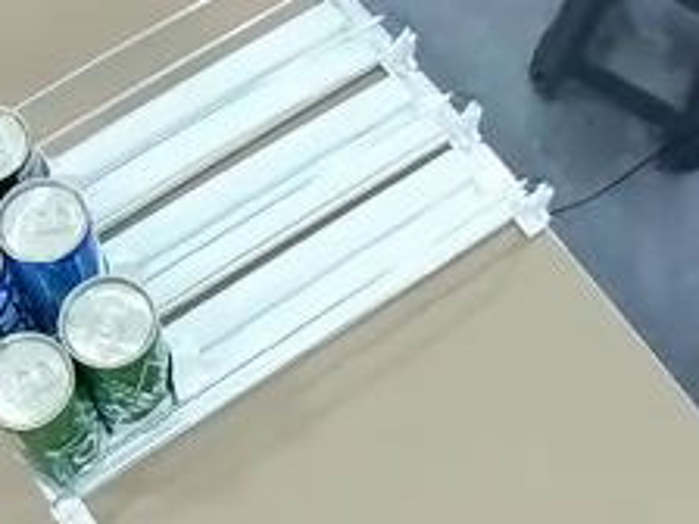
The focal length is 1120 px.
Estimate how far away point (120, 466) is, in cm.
68.3
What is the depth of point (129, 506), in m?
0.683
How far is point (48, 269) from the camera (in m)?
0.594
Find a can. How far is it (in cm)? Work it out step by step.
Location: (26, 385)
Endpoints: (10, 435), (74, 375)
Span in the image = sqrt((74 - 10)^2 + (435 - 375)^2) = 88 px
Physical span: about 4.5 cm
Depth = focal length * physical span / span in the image = 1120 * 4.5 / 88 = 57.3 cm
